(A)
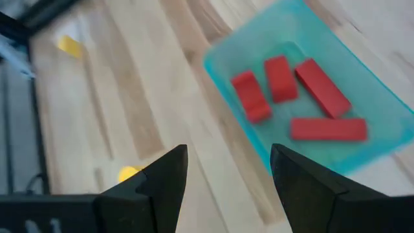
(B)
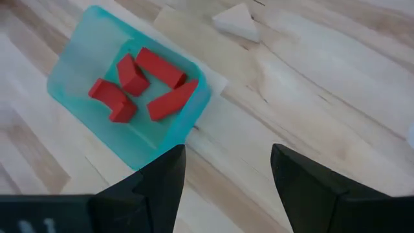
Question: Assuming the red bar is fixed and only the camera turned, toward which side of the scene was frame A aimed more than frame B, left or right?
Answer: left

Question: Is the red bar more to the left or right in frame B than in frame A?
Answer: left

